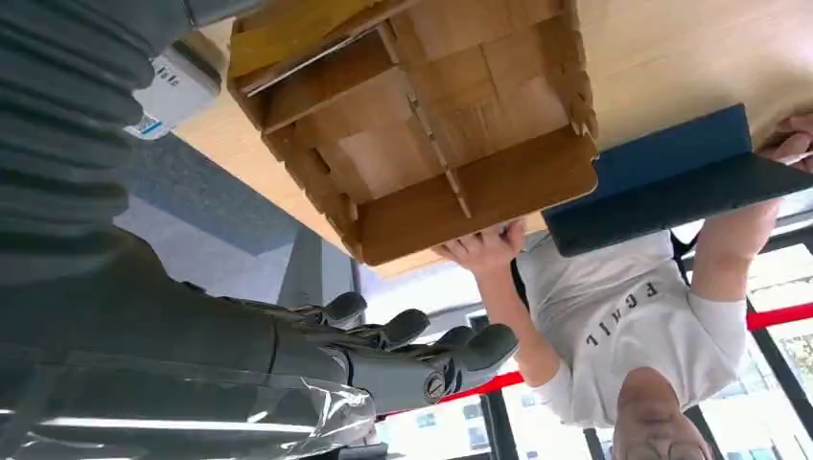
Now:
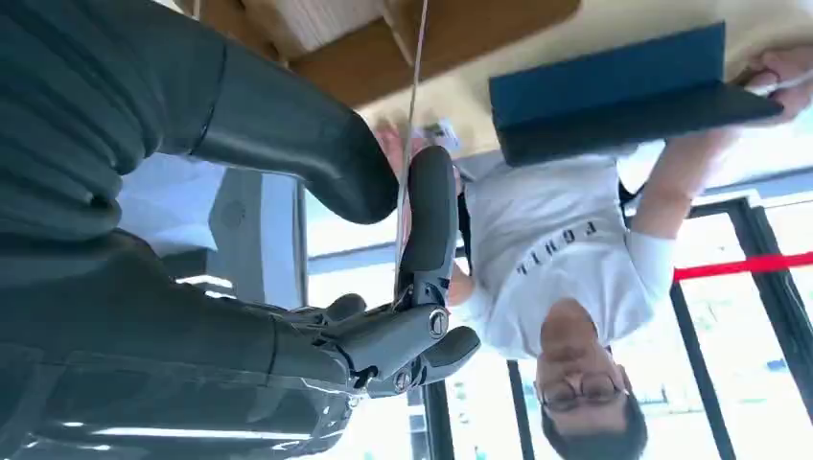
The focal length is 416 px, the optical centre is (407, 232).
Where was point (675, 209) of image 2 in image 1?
[734, 272]
